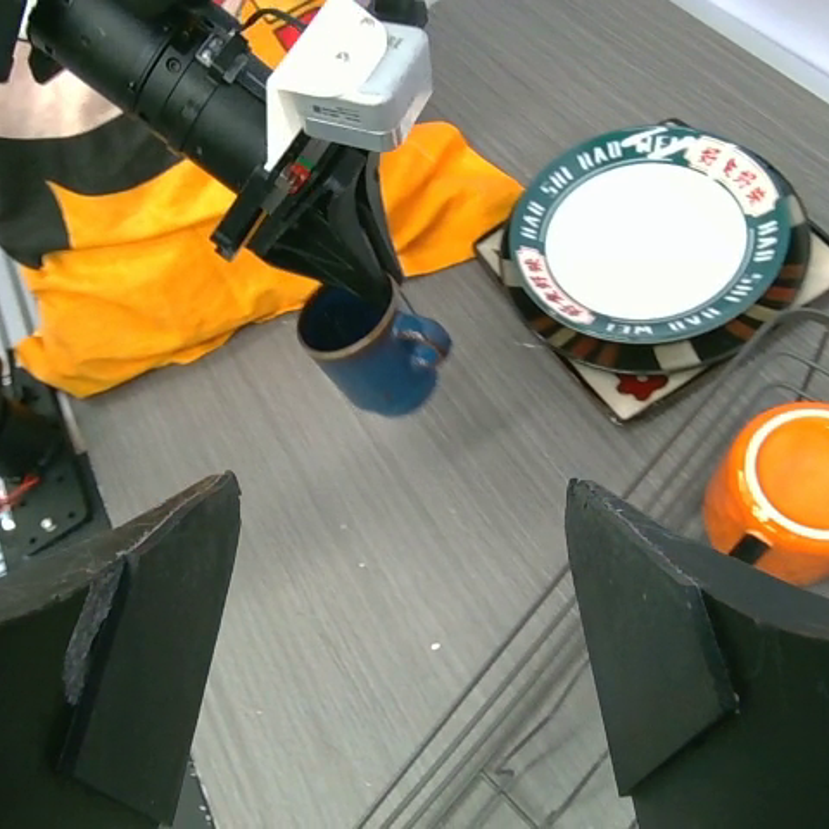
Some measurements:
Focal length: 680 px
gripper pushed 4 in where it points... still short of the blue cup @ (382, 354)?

Yes

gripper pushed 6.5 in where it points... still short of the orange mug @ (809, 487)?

No

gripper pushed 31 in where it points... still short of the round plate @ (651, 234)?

No

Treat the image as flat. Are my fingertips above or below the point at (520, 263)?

Below

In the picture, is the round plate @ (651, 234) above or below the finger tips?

Above

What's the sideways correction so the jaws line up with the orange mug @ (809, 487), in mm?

right: 204

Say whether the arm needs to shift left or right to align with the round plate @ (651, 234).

right

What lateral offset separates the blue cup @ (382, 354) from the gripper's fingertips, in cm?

left: 1.3

